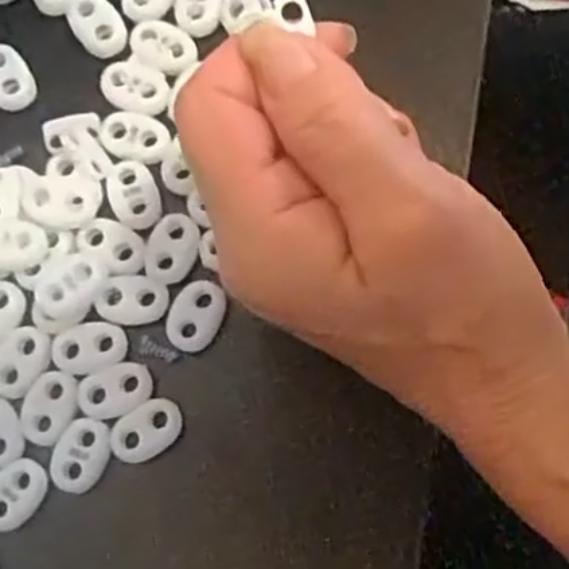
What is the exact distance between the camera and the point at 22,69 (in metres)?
0.28

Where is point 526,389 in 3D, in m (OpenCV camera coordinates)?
(0.058, 0.025, 0.191)

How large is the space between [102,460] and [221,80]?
4.62 inches

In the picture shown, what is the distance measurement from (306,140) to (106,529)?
13.5 centimetres

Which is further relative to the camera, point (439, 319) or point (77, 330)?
point (77, 330)

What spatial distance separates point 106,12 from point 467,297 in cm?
16.6

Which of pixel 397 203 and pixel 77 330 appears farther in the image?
pixel 77 330

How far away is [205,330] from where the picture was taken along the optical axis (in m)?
0.25

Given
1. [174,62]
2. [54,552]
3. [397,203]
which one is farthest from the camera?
[174,62]

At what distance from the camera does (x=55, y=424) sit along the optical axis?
9.82 inches

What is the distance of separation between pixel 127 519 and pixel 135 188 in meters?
0.10

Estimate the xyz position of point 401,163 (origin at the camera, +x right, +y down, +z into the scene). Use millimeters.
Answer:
(25, -26, 178)

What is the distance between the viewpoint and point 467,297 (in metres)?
0.18

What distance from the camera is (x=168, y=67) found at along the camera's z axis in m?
0.28

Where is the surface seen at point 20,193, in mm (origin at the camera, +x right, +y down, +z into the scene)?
(-80, -27, 263)

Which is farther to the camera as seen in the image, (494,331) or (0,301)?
(0,301)

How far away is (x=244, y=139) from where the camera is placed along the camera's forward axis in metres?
0.19

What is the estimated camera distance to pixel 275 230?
0.611 ft

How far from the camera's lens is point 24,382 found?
0.25 meters

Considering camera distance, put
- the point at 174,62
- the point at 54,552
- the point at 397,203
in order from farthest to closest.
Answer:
1. the point at 174,62
2. the point at 54,552
3. the point at 397,203

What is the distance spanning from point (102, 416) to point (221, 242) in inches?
3.33

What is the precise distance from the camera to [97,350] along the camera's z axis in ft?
0.83
